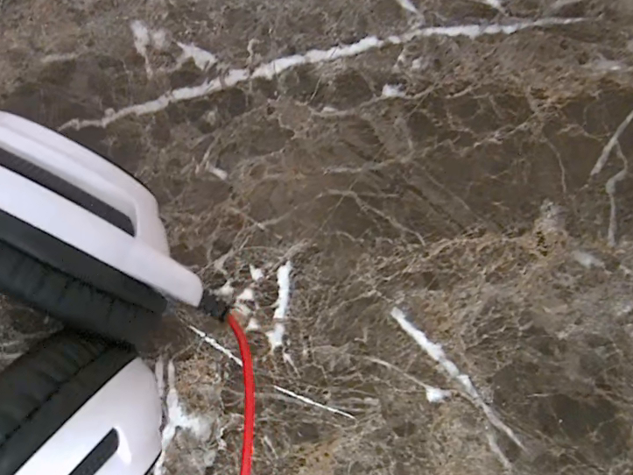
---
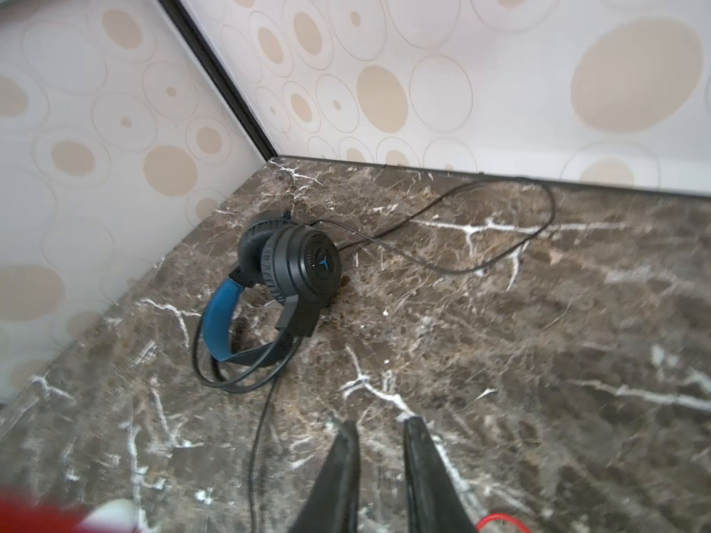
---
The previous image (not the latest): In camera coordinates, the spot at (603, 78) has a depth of 363 mm.
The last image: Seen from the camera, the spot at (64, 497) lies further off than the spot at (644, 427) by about 198 mm.
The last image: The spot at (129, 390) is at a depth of 467 mm.
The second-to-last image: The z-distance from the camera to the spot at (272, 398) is 271 mm.
